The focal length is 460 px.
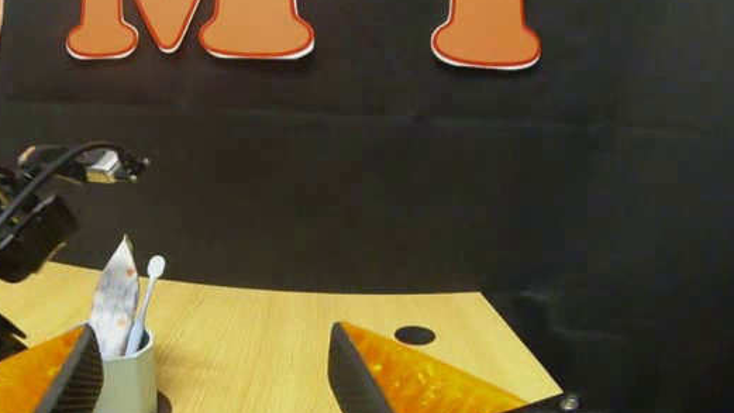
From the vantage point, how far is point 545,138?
23.69 inches

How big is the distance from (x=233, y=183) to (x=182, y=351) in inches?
10.51

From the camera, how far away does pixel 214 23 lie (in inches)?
19.82

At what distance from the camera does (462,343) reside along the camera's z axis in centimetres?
53.3

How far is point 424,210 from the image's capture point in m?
0.630

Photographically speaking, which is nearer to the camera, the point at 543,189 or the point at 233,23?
the point at 233,23

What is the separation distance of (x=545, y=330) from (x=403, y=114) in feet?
1.624

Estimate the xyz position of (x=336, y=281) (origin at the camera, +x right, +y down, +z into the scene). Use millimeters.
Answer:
(-41, 124, 659)

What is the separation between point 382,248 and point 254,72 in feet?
1.074

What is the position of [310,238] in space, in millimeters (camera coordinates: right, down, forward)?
(-77, 52, 630)

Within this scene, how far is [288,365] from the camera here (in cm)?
45.4

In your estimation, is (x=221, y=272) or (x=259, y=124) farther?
(x=221, y=272)

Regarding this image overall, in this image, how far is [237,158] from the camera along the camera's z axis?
0.579m

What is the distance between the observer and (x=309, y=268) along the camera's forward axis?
0.647 metres

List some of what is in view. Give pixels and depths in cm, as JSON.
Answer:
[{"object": "cup", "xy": [126, 392], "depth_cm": 29.2}]

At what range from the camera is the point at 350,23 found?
523 millimetres

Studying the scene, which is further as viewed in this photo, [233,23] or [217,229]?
[217,229]

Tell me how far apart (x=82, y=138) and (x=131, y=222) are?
0.532 feet
